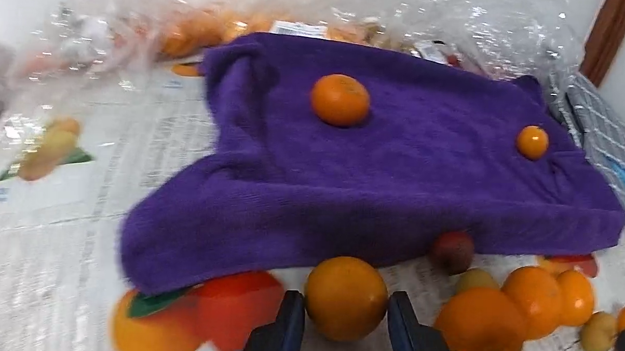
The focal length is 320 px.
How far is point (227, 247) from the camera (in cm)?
12.8
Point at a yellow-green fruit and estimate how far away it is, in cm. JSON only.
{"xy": [470, 279], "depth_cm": 15.2}
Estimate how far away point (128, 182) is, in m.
0.155
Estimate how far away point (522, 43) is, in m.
0.331
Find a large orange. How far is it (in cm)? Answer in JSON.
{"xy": [533, 289], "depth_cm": 13.7}
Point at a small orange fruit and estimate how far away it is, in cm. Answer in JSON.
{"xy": [340, 101], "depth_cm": 20.9}
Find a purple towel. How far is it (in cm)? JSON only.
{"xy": [291, 190], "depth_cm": 13.0}
